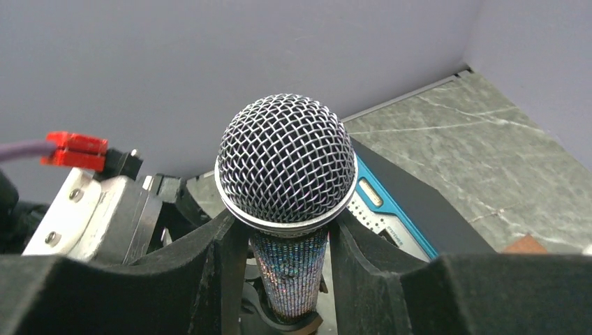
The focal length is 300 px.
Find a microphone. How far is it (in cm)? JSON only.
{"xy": [286, 162], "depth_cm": 9.9}
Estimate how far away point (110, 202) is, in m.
0.13
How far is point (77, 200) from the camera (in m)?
0.13
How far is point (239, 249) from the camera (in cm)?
12.3
